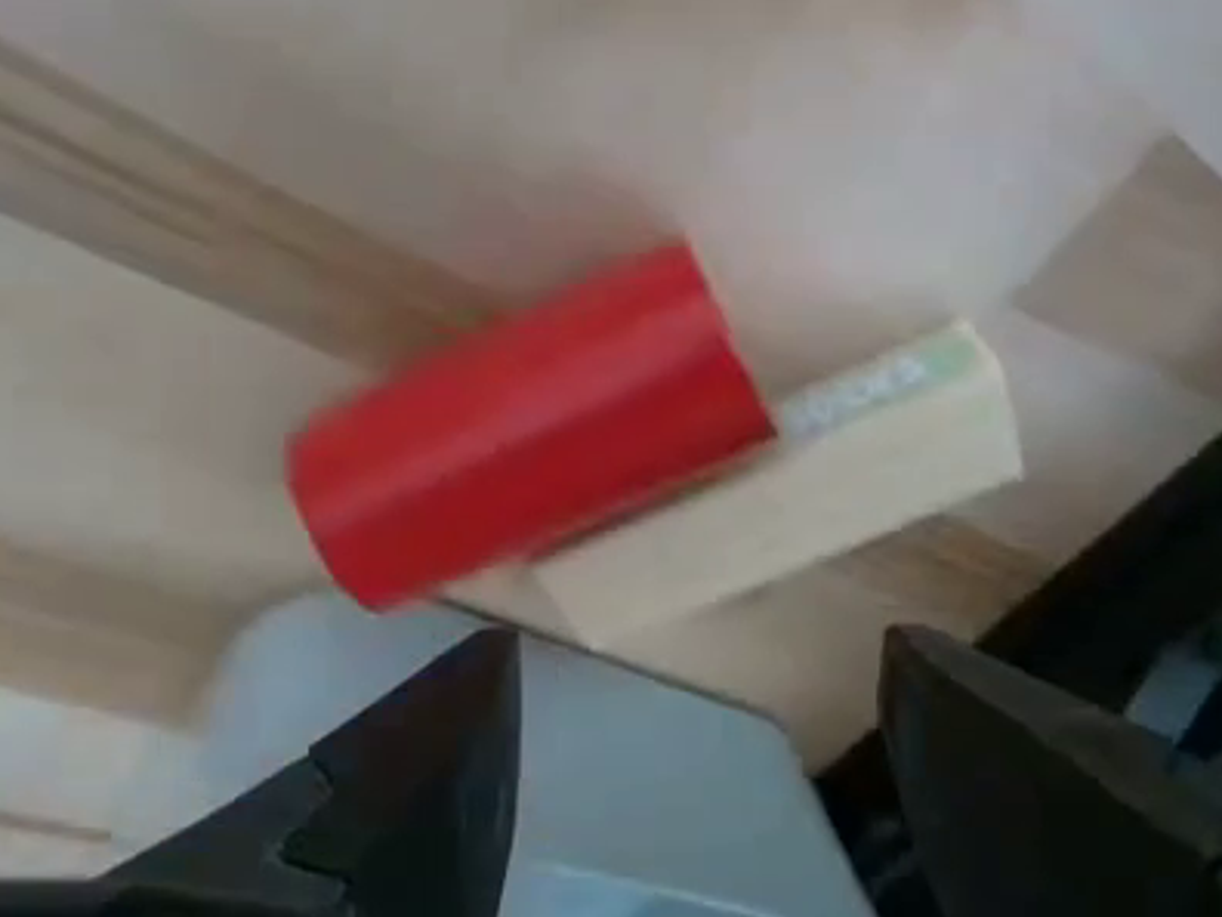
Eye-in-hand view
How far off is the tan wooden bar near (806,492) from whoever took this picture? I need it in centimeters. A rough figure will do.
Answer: ~16 centimeters
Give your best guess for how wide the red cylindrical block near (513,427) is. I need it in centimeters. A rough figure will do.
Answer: ~3 centimeters
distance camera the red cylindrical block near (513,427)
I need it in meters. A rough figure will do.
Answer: ~0.13 meters
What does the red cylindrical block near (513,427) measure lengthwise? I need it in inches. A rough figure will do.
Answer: ~2 inches
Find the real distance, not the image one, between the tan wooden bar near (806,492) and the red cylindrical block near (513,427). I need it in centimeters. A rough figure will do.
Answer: ~5 centimeters
